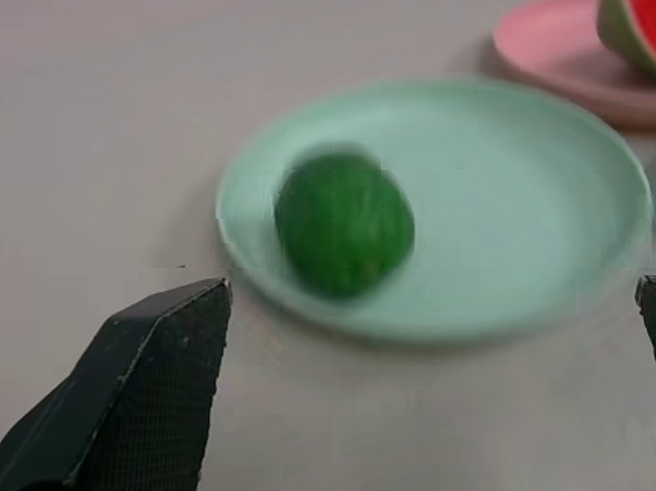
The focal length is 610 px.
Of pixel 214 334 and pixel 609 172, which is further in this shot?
pixel 609 172

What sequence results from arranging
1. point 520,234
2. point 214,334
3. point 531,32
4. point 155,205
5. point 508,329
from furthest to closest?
point 531,32 > point 155,205 > point 520,234 > point 508,329 > point 214,334

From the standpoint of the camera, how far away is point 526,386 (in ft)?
0.665

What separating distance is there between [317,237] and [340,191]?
0.76 inches

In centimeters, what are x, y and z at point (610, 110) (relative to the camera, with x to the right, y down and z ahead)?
(15.0, -7.2, 30.7)

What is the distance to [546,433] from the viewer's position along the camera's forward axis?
18.8 centimetres

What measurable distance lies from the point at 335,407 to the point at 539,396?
0.226ft

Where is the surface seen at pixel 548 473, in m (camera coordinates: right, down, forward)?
(0.066, 0.069, 0.175)

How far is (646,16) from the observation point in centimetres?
31.1

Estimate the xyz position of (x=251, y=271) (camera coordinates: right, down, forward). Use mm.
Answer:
(-29, 10, 239)

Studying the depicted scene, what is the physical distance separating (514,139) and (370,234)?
0.440 feet

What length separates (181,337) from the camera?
0.083 metres

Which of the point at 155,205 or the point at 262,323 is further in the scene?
the point at 155,205

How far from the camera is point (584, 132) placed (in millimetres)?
285

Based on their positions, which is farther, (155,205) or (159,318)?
(155,205)

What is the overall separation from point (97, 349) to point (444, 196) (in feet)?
0.763

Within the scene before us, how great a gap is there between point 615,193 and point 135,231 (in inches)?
8.74

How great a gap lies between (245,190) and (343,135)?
71 mm

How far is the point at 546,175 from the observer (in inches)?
11.31

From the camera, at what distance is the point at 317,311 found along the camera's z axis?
0.224 m

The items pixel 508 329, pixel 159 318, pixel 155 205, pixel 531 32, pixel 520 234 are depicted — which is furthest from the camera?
pixel 531 32

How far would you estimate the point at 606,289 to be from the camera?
23.2 centimetres

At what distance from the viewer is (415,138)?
12.83 inches
